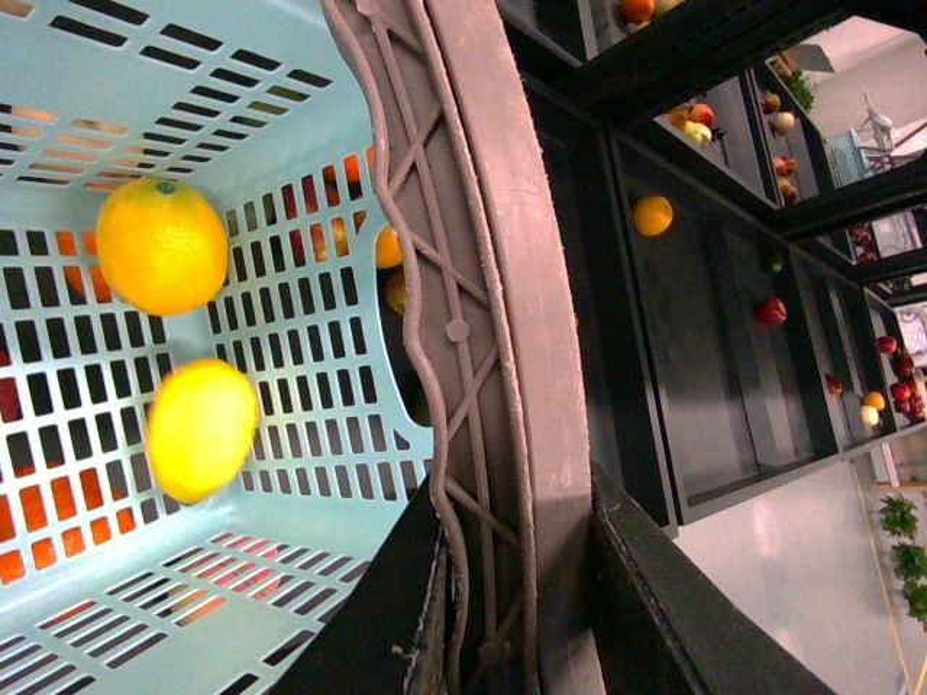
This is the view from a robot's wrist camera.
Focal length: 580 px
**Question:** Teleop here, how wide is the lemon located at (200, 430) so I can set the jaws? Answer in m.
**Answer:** ~0.060 m

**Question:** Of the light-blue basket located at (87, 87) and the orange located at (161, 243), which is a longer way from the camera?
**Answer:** the orange

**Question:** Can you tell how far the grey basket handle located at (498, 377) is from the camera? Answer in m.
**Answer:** ~0.081 m

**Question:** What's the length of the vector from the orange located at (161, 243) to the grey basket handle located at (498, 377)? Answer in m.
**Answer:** ~0.259 m

